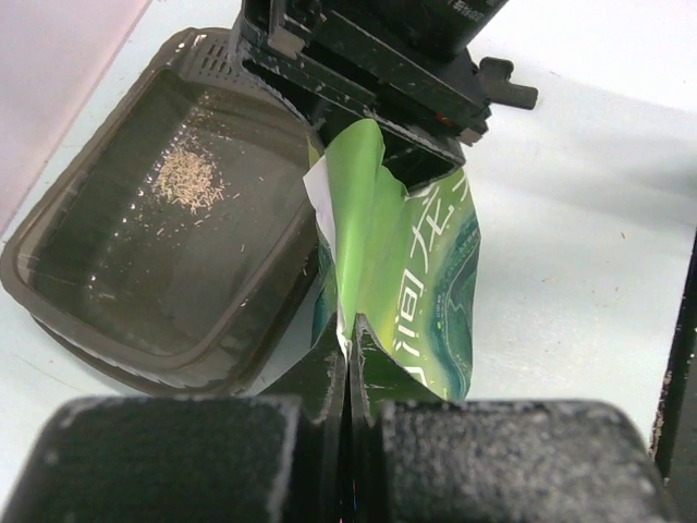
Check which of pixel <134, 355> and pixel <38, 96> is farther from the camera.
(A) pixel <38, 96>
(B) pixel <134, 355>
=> (A)
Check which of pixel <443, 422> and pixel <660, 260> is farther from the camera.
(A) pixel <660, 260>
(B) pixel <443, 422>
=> (A)
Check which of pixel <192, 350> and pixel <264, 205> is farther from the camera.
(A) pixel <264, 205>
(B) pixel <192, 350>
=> (A)
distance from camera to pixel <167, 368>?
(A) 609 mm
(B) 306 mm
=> (B)
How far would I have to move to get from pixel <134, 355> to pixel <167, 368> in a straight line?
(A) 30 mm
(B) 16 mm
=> (A)
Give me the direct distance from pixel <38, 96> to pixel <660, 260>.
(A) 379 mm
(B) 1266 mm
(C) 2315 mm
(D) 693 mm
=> (D)
